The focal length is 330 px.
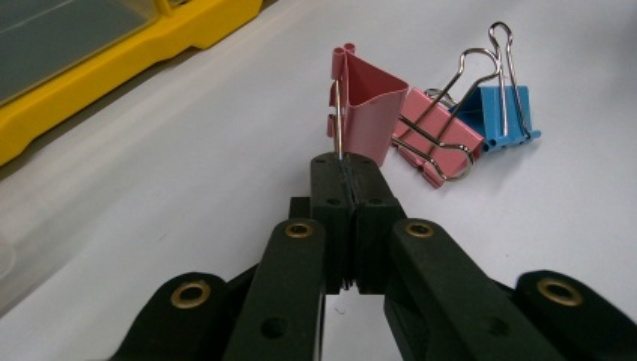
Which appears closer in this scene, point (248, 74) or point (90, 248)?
point (90, 248)

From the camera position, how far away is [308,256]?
6.6 cm

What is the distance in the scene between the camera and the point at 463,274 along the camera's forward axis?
6.0cm

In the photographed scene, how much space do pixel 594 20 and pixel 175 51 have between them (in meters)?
0.278

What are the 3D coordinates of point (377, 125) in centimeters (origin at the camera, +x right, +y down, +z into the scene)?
(1.8, -1.6, 9.8)

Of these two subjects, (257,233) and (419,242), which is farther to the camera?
(257,233)

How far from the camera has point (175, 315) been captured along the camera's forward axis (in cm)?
5.5

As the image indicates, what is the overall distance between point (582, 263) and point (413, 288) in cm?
11.0

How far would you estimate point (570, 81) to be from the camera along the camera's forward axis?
0.188 meters

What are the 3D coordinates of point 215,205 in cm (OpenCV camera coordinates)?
(-4.7, 1.1, 15.0)

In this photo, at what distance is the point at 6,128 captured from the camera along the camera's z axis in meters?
0.152

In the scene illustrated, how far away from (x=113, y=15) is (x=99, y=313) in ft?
0.495

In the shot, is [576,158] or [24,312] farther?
[576,158]

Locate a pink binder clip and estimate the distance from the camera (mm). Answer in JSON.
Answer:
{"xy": [368, 106], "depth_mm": 90}

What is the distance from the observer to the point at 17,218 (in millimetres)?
149

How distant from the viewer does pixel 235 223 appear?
0.474 feet

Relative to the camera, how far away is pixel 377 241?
8.1cm

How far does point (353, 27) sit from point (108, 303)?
21.1 centimetres
